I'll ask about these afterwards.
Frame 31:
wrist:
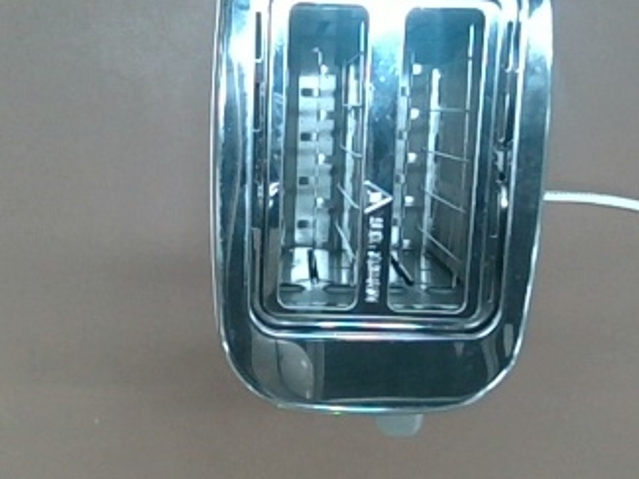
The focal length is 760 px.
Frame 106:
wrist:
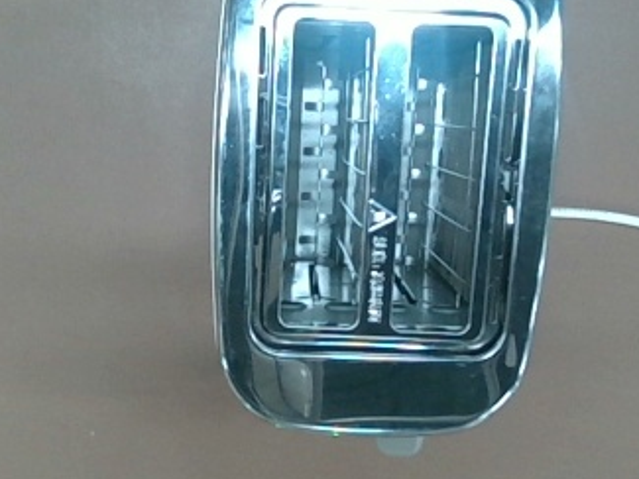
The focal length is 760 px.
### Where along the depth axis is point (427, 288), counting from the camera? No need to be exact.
0.41 m.

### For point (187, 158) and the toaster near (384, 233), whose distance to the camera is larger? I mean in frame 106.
Point (187, 158).

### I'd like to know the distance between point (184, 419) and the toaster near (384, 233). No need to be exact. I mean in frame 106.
0.28 m.

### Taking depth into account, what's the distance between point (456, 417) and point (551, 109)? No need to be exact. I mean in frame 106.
0.15 m.

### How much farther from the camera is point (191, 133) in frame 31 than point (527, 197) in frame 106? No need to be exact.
0.17 m.

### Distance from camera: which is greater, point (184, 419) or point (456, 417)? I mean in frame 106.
Point (184, 419).

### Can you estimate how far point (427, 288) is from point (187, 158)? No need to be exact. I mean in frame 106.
0.20 m.

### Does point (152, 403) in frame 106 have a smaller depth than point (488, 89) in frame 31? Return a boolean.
False

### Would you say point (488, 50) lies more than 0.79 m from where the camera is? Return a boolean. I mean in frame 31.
False

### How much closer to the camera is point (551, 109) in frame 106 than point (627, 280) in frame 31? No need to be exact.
0.21 m.

